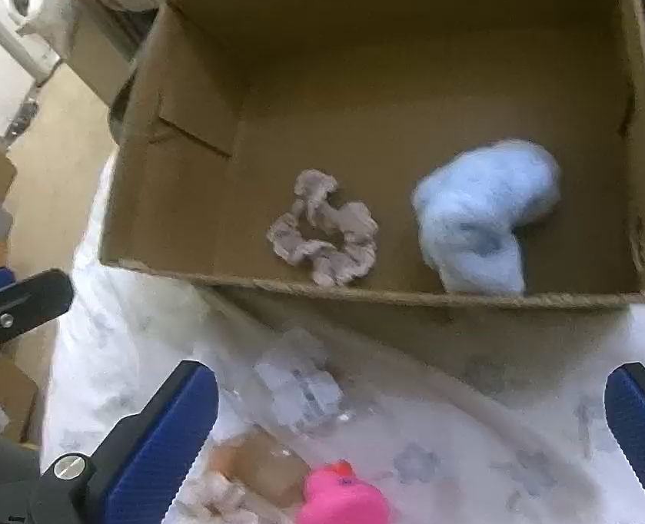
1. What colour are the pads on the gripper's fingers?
The pads on the gripper's fingers are blue.
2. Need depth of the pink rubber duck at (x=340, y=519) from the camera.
7.6 inches
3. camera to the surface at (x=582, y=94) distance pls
9.1 inches
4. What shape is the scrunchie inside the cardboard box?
It is a ruffled ring with a hole in the middle.
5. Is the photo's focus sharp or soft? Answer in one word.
Soft
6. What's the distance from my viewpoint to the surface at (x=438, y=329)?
9.6 inches
